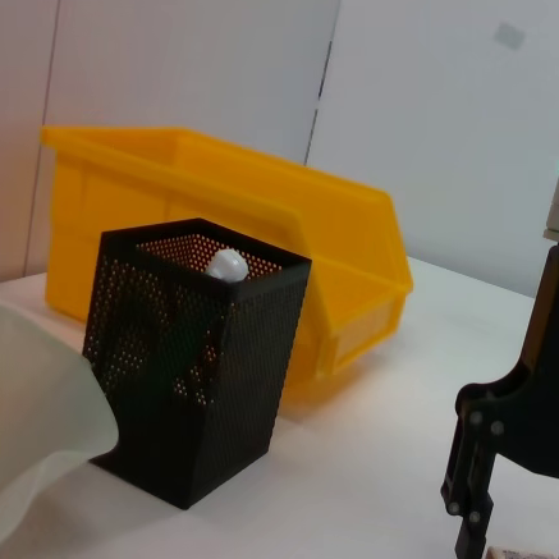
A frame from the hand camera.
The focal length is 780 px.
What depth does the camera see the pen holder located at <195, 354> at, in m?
About 0.338 meters.
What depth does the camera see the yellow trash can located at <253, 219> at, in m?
About 0.442 meters.
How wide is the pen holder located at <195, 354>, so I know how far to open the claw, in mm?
It's about 98 millimeters across.
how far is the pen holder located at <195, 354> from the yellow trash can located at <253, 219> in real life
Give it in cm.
Straight line: 12.2 centimeters.
